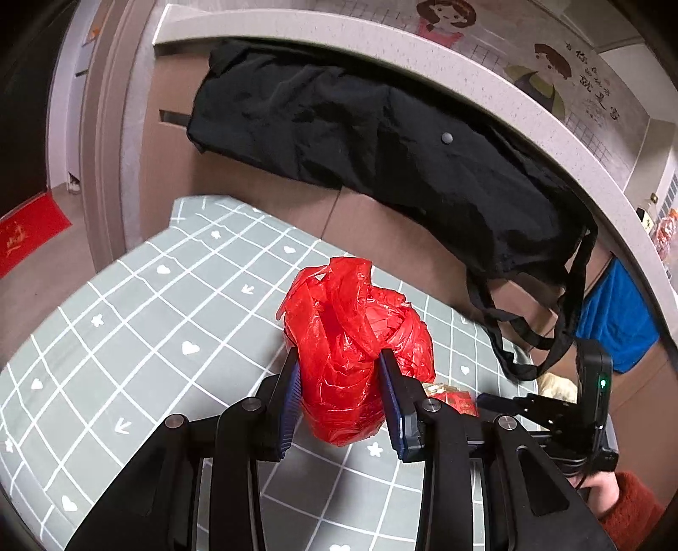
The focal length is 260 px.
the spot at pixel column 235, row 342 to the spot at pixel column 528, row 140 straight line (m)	0.400
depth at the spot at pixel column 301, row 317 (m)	0.112
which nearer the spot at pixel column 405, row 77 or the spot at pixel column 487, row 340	spot at pixel column 405, row 77
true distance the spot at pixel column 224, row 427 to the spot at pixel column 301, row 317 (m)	0.059
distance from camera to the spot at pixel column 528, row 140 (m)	0.220
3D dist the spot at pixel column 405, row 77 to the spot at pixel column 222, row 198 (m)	0.346
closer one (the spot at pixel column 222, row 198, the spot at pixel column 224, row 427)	spot at pixel column 224, row 427
